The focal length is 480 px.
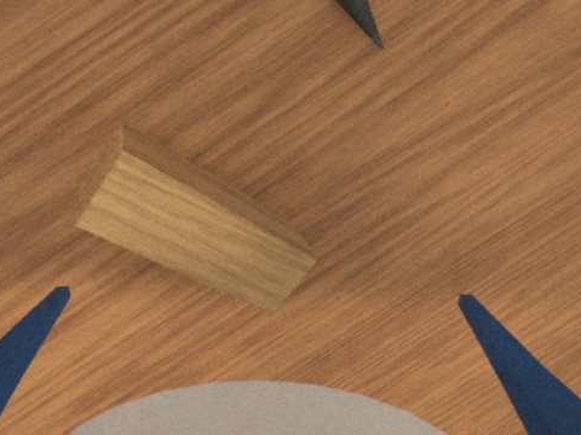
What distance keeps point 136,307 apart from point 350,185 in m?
0.126

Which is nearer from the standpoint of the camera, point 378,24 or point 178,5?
point 178,5

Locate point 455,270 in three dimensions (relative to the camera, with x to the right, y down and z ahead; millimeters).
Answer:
(101, 32, 301)

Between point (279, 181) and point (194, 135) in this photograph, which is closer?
point (194, 135)

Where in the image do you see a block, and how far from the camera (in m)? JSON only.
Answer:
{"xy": [190, 221], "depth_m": 0.183}

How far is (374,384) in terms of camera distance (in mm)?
328

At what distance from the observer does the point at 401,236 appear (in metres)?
0.274

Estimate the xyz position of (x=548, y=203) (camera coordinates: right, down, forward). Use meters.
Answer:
(0.157, -0.008, 0.300)

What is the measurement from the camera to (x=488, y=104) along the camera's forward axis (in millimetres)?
252

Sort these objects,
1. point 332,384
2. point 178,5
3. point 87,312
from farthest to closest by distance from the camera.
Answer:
point 332,384, point 87,312, point 178,5

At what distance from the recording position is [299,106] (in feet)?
0.719

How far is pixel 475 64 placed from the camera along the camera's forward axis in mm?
239

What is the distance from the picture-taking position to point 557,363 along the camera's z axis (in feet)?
1.265

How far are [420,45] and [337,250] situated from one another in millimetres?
111

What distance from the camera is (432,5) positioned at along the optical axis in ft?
0.714

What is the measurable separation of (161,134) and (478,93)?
0.158m

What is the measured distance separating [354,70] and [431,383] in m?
0.236

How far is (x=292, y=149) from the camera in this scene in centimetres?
22.8
